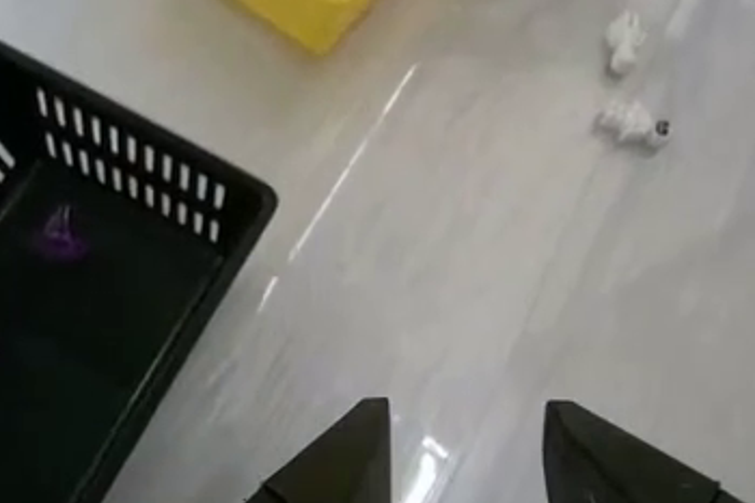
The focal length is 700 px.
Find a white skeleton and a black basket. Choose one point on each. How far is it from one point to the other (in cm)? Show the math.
White skeleton: pixel (628, 119), depth ≈ 33.7 cm
Black basket: pixel (39, 229), depth ≈ 26.3 cm
Difference across the image ≈ 25.3 cm
Depth difference = 33.7 - 26.3 = 7.4 cm
Straight-line distance = √(difference across the image² + depth difference²) = √(25.3² + 7.4²) = 26.4 cm
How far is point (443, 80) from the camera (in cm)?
32.8
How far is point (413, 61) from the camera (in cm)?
32.7
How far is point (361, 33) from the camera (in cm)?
32.5
